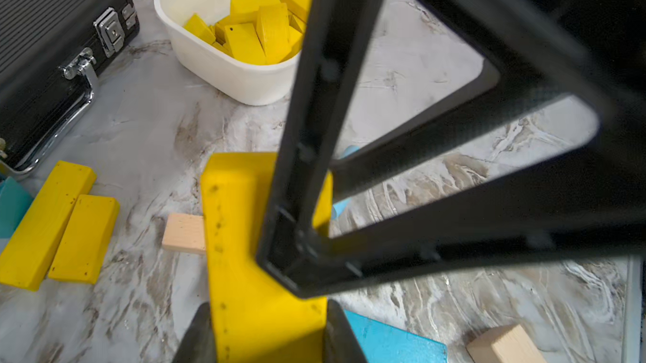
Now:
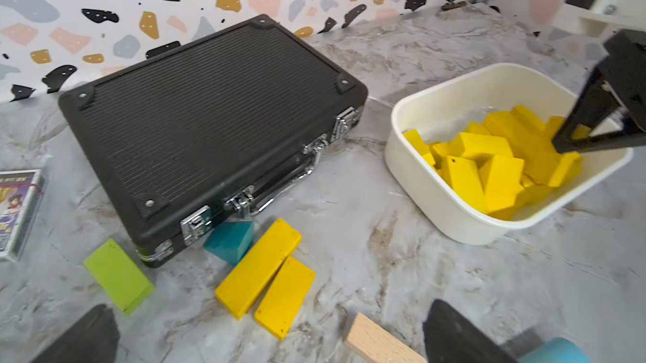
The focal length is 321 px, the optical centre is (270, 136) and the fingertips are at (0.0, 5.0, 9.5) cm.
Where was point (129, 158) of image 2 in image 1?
out of view
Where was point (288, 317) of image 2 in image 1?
[91, 256]
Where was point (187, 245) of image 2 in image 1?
out of view
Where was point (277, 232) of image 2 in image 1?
[59, 177]
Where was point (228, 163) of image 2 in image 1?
out of view
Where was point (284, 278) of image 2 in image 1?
[78, 221]
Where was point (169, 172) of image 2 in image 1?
out of view
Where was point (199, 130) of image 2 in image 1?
out of view
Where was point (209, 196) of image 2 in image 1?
out of view
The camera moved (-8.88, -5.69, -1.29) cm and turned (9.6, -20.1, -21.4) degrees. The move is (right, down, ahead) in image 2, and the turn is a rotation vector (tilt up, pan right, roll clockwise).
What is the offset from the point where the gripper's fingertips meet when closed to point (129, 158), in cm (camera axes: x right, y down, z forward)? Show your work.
Match in image 1: out of view, so can't triangulate
Depth by eye ≈ 30.1 cm
Right of the camera ≈ -13.2 cm
Down from the camera ≈ 1.9 cm
From the fingertips = (right, down, depth) - fingertips = (-13.2, 1.9, 30.1) - (0.0, 5.0, 9.5) = (-13.2, -3.1, 20.6) cm
If I closed now, would that point be between the fingertips? no
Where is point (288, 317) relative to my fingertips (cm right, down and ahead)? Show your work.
Match in image 1: (91, 256)
Lens distortion: small
Corrected for the turn = (91, 256) rotated by (-9.6, 20.1, 21.4) degrees = (174, 249)
Shift in x = 174 - 288 = -114 px
Pixels from centre = 174 - 270 = -96 px
Depth = (focal length · move right - pixels from centre · move ahead) / shift = (321 · (-8.88) - (-96) · (-1.29)) / (-114) = (-2850.48 - 123.84) / (-114) = -2974.32 / (-114) = 26.1 cm
Right of the camera ≈ 1.5 cm
Down from the camera ≈ 13.7 cm
From the fingertips = (right, down, depth) - fingertips = (1.5, 13.7, 26.1) - (0.0, 5.0, 9.5) = (1.5, 8.7, 16.6) cm
If I closed now, would that point be between the fingertips? no
